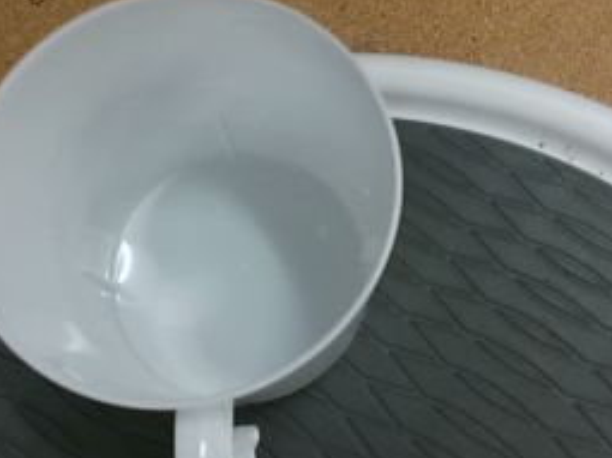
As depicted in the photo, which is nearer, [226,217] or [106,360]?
[106,360]

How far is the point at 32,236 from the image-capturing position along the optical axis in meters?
0.14

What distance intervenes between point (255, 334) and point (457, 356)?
0.05m

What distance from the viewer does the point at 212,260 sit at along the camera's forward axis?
0.19 meters

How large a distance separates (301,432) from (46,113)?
9.8cm

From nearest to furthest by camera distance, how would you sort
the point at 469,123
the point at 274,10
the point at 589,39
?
1. the point at 274,10
2. the point at 469,123
3. the point at 589,39

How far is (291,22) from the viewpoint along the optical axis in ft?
0.42

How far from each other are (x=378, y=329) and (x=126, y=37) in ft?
0.32

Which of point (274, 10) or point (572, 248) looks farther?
point (572, 248)

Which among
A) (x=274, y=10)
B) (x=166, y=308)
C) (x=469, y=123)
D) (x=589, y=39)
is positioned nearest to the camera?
(x=274, y=10)

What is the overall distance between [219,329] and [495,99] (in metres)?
0.10

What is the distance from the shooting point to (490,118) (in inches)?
7.99

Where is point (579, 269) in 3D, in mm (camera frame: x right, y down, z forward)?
(71, 11, 192)

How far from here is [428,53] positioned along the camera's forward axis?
414 mm

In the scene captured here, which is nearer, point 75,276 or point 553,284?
point 75,276

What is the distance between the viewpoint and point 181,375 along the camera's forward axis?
0.18m

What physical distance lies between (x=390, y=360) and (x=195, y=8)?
10.1 cm

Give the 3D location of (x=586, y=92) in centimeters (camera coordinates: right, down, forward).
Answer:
(15.2, -7.4, 40.1)

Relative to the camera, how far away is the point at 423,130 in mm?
207

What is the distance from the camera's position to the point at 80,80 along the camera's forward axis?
139mm

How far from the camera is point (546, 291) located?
191mm

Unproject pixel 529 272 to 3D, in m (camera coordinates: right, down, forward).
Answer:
(0.058, 0.011, 0.193)

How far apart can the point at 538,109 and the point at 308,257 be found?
0.246 ft
